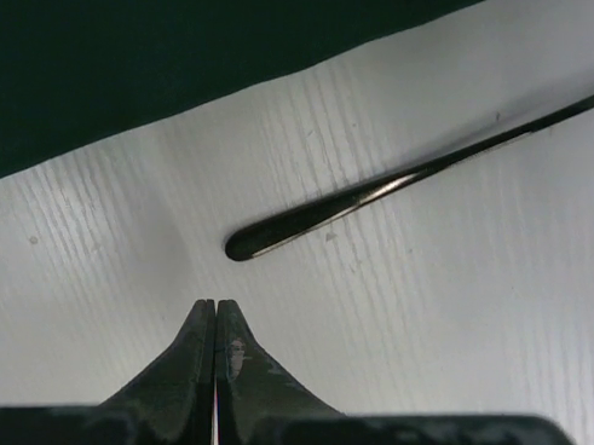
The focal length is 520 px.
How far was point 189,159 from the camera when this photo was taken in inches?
6.71

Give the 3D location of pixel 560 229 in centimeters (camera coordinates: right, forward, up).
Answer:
(9.6, 20.8, -0.3)

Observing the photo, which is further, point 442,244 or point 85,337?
point 442,244

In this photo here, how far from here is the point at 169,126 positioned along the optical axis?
16.6 centimetres

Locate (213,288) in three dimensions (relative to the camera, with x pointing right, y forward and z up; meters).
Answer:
(-0.030, 0.184, -0.024)

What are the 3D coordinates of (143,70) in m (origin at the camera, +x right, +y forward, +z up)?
(-0.046, 0.153, 0.045)

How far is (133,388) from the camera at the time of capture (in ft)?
0.27

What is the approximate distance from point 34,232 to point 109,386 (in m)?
0.06

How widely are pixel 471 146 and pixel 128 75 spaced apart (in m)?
0.12

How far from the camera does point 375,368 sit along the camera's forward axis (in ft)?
0.68

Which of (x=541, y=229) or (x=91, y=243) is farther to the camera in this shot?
(x=541, y=229)

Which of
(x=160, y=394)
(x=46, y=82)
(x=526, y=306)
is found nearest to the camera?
(x=160, y=394)

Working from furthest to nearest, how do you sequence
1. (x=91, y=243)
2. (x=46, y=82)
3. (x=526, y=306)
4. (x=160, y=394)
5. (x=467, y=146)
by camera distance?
(x=526, y=306), (x=467, y=146), (x=91, y=243), (x=46, y=82), (x=160, y=394)

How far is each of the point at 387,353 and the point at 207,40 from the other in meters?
0.13

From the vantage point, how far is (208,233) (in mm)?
178

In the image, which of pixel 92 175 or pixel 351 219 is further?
pixel 351 219

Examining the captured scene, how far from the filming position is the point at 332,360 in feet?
0.66

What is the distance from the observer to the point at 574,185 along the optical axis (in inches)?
8.04

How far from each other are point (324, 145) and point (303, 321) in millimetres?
64

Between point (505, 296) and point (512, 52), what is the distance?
0.291 feet

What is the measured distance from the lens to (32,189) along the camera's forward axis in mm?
161

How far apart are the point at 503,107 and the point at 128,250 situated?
0.14 meters

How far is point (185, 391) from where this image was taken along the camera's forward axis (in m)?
0.08
